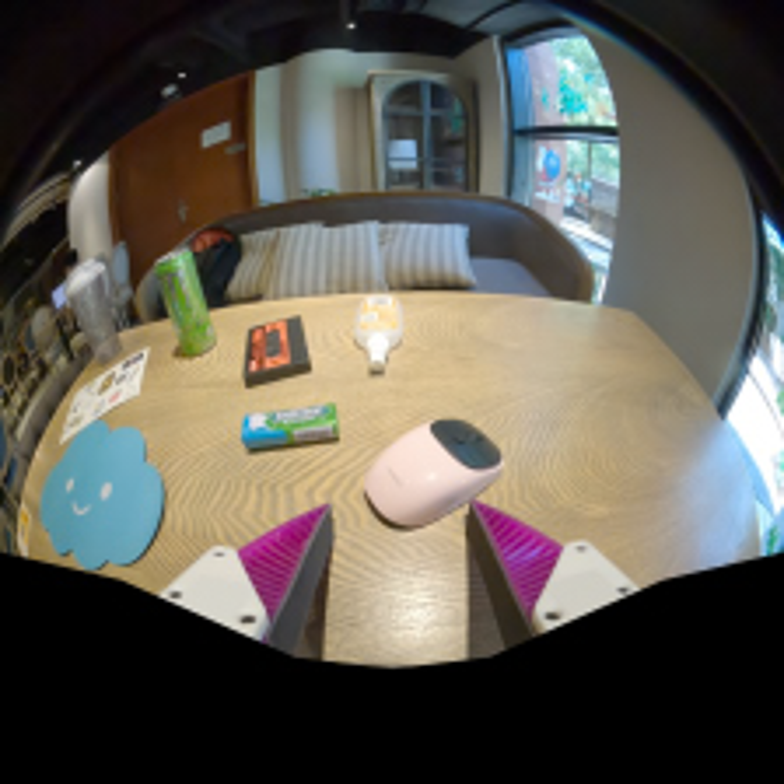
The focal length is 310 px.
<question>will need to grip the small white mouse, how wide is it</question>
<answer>2.4 inches</answer>
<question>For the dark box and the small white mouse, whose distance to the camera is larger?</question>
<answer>the dark box</answer>
